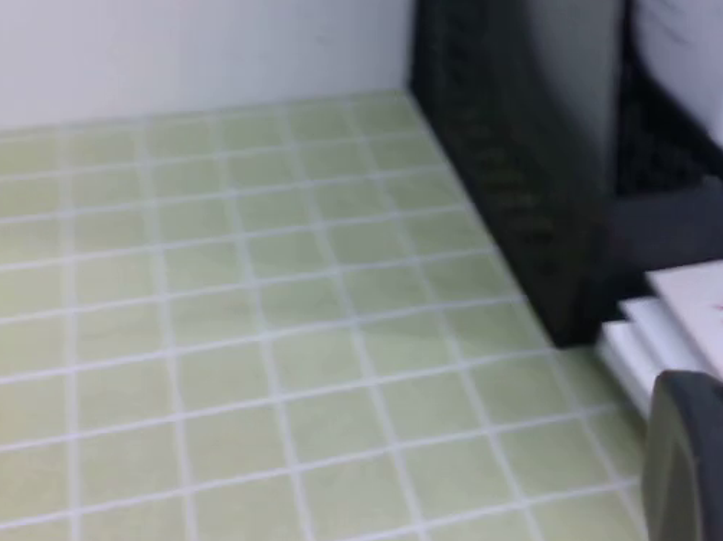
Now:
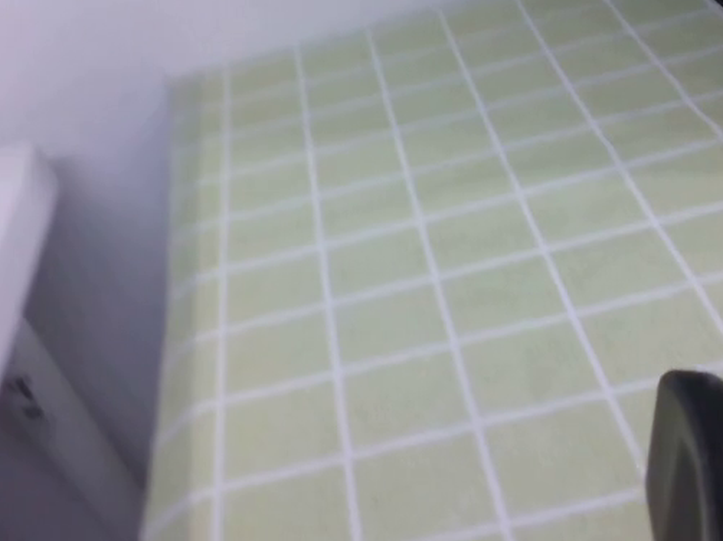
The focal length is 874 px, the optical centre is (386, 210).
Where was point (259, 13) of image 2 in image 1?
[28, 91]
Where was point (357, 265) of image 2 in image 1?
[106, 395]
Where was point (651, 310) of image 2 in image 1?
[359, 469]
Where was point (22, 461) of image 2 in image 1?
out of view
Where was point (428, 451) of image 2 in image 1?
out of view
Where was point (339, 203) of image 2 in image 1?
[93, 322]
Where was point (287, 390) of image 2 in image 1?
[25, 528]
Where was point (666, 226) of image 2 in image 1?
[380, 387]
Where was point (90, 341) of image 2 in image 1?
out of view
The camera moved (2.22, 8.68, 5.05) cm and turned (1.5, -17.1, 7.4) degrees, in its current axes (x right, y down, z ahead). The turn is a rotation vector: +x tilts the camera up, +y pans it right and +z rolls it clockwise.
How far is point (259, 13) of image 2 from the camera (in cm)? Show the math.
Same point in image 1: (28, 91)
Lens distortion: small
Without the rotation = (28, 91) rotated by (-1.5, 17.1, -7.4) degrees = (297, 150)
Shift in y = 150 - 13 = 137 px
Pixels from centre = 150 - 210 = -60 px
Depth = (focal length × move down - pixels from centre × move ahead) / shift = (874 × 8.68 - (-60) × 5.05) / 137 = (7586.32 - (-303)) / 137 = 7889.32 / 137 = 57.6 cm
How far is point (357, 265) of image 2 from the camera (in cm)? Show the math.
Same point in image 1: (106, 395)
Lens distortion: small
Without the rotation = (106, 395) rotated by (-1.5, 17.1, -7.4) degrees = (401, 427)
Shift in y = 427 - 265 = 162 px
Pixels from centre = 427 - 210 = 217 px
Depth = (focal length × move down - pixels from centre × move ahead) / shift = (874 × 8.68 - 217 × 5.05) / 162 = (7586.32 - 1095.85) / 162 = 6490.47 / 162 = 40.1 cm
